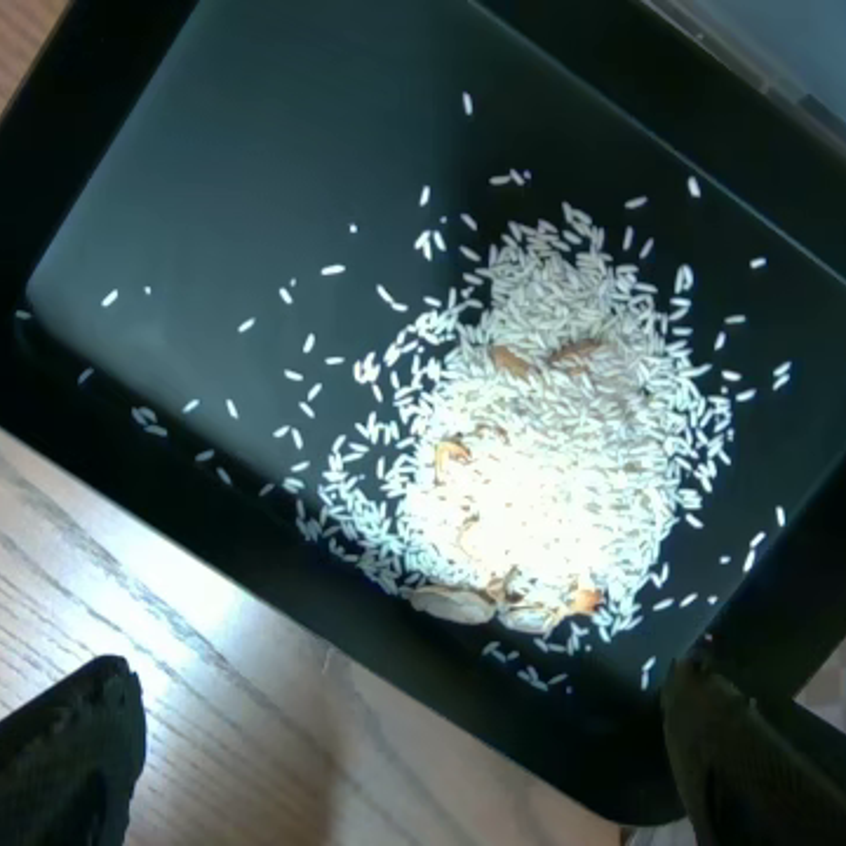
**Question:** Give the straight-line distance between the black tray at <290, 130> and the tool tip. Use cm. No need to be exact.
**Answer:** 19 cm

